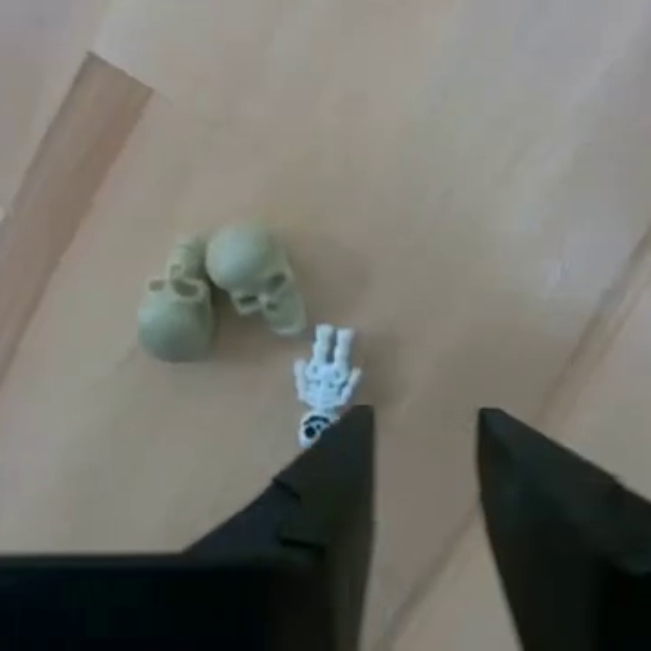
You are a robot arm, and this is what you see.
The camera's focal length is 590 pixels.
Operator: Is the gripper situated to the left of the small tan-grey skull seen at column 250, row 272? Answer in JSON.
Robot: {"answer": false}
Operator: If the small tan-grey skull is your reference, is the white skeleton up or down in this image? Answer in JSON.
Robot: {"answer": "down"}
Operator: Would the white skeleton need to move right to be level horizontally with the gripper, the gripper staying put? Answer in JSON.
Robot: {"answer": true}
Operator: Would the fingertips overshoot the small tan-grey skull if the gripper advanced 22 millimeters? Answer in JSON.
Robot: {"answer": false}
